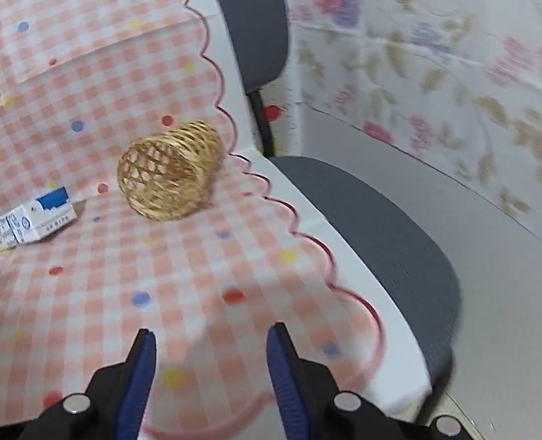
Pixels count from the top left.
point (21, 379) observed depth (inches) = 6.9
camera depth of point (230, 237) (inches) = 12.1
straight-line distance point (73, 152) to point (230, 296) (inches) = 12.0
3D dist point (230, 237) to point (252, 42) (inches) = 10.3
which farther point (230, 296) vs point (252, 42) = point (252, 42)
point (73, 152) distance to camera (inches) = 15.6
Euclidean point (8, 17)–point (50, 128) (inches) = 6.7
